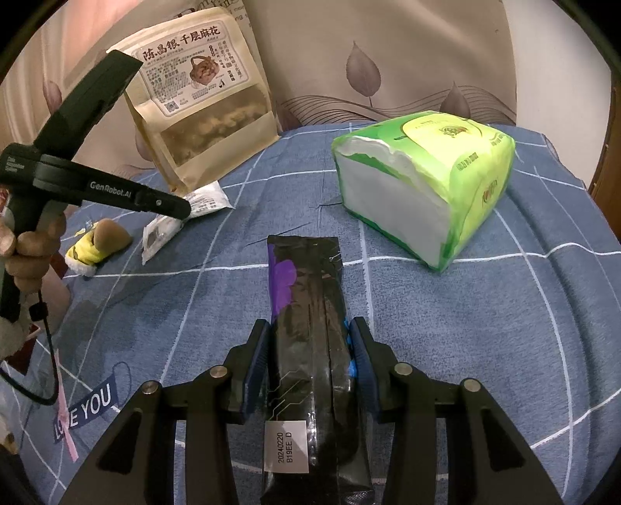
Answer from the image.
need distance the surface at (435,122) to the surface at (406,341)
Measure in cm. Number only.
12.9
From this vantage point, how far off is the surface at (290,296)? Measure in cm. Number only.
11.0
closest to cam between the surface at (243,71) and the surface at (406,341)?
surface at (406,341)
Give me the direct distance from the surface at (243,71) to the surface at (492,300). Measure in cm. Number only.
32.5
Estimate the distance from the camera to the surface at (492,300). Measure in cm. Number only.
10.0
Seen from the camera, which is farther off, the surface at (197,161) or the surface at (435,122)?
surface at (197,161)
